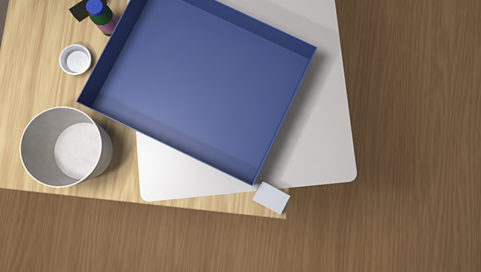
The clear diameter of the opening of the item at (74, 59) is 2.2 inches.
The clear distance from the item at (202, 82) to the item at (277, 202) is 0.5 inches.
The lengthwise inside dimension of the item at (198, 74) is 14.2 inches.
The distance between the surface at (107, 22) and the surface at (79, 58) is 4.3 inches.
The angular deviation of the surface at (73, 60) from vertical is 90°.
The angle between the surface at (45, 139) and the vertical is 7°.
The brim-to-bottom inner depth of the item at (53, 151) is 4.1 inches.
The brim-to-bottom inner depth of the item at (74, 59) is 0.6 inches.
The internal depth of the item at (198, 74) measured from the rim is 2.9 inches.
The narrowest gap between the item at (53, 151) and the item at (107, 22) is 6.9 inches.
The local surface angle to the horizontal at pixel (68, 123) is 82°.
